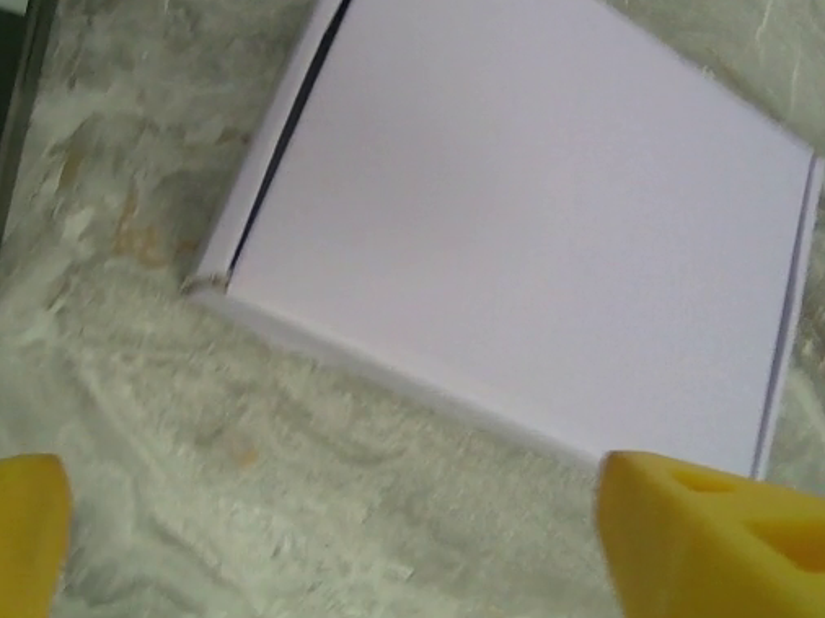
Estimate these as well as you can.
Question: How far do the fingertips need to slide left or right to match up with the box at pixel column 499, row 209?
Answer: right: 2.0 inches

